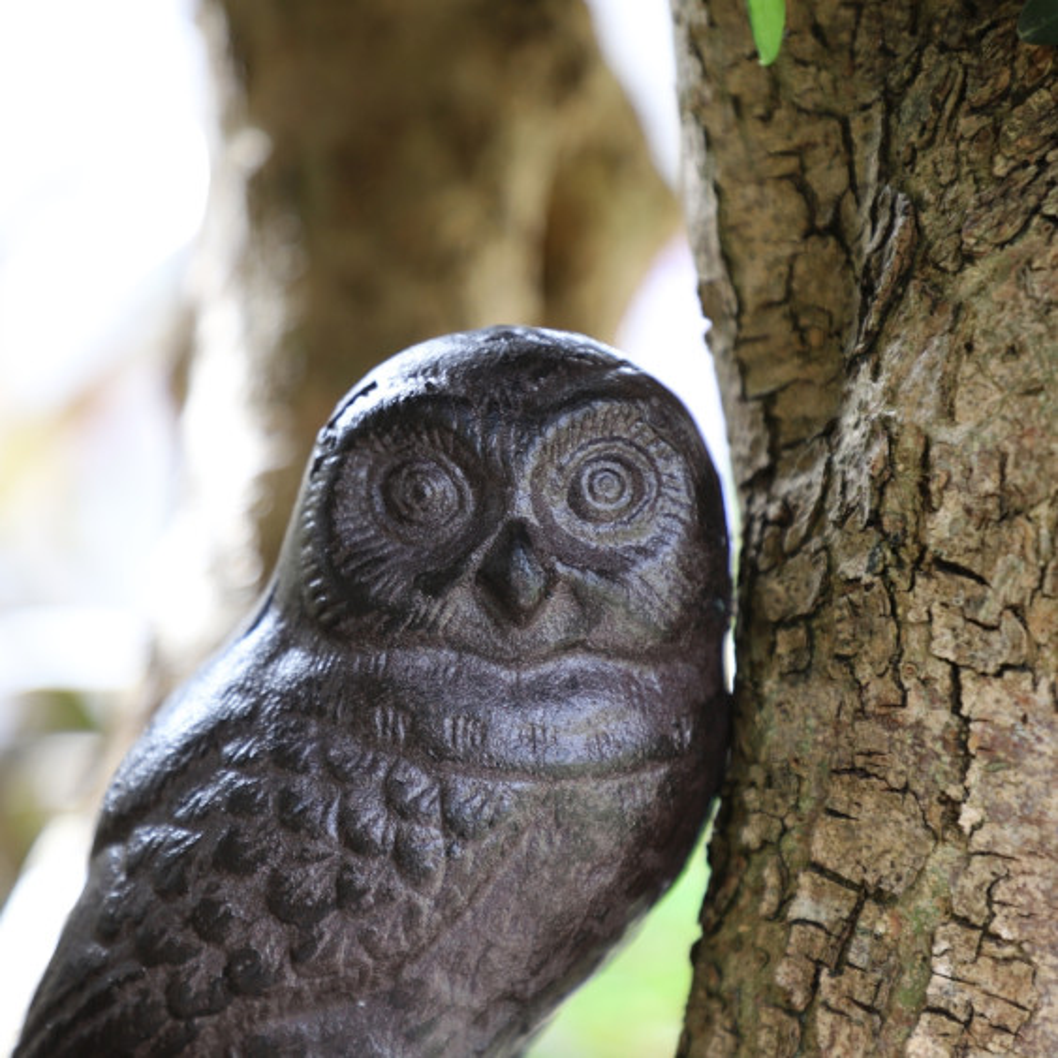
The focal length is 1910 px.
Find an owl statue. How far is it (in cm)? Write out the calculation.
Location: (423, 733)
Endpoints: (164, 1055), (660, 389)
Span in the image = √((660 - 164)² + (1055 - 389)²) = 830 px
Actual span ≈ 15.5 cm
Depth = focal length × actual span / span in the image = 1910 × 15.5 / 830 = 35.7 cm
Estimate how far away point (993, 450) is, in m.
0.341
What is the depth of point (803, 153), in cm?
39.3
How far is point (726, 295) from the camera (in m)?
0.407
